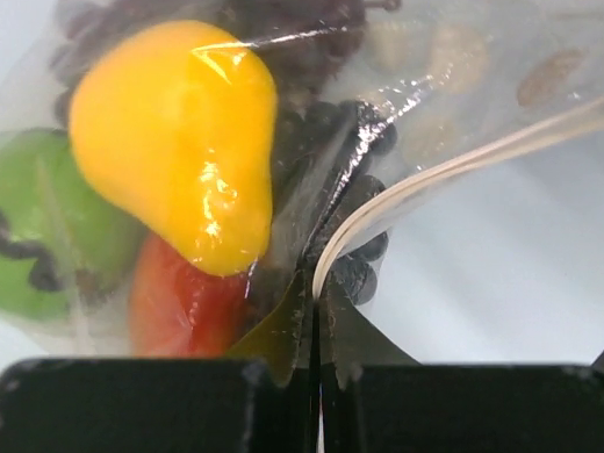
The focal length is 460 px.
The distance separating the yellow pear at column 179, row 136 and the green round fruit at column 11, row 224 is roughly 0.102 m.
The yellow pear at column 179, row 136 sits 0.157 m from the camera.
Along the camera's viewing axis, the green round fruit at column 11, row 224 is 0.203 m out.
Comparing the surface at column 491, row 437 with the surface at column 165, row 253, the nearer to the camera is the surface at column 491, row 437.
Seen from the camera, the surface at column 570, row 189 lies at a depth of 0.218 m.
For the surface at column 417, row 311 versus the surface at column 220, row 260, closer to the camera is the surface at column 220, row 260.
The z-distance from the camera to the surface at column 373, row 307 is 0.221 m.
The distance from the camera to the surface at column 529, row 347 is 0.213 m.
